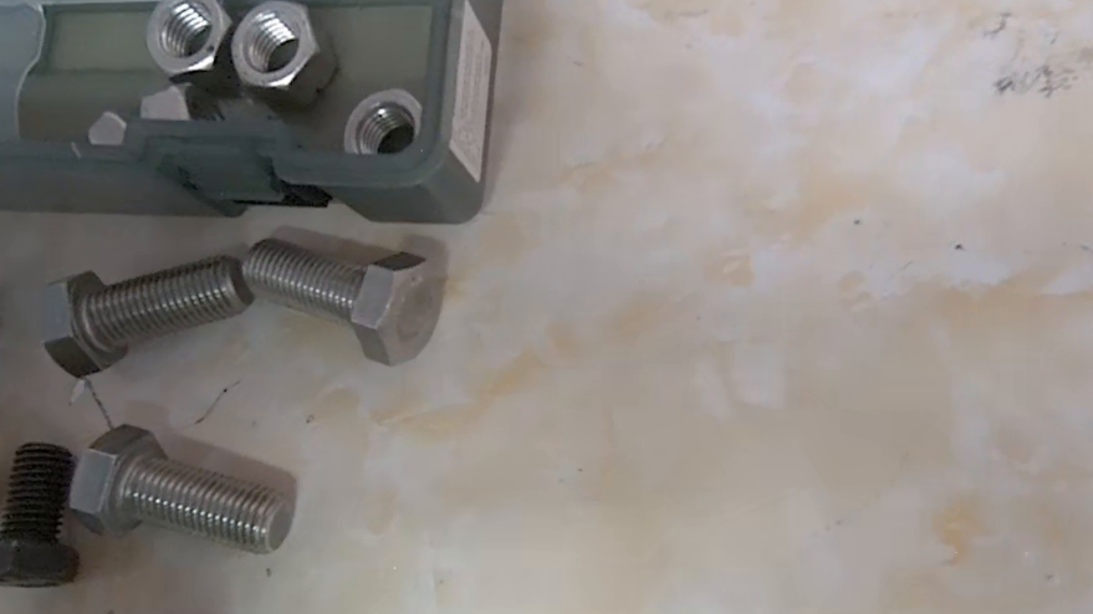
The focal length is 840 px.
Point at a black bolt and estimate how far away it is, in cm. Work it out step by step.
Pixel: (24, 557)
Edge pixels: (21, 446), (21, 586)
Size in the image = 586 - 446 = 140 px
Real size: about 3.5 cm
Depth = focal length * real size / size in the image = 840 * 3.5 / 140 = 21.0 cm
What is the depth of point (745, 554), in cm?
20.6
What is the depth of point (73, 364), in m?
0.225
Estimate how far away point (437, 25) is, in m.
0.183
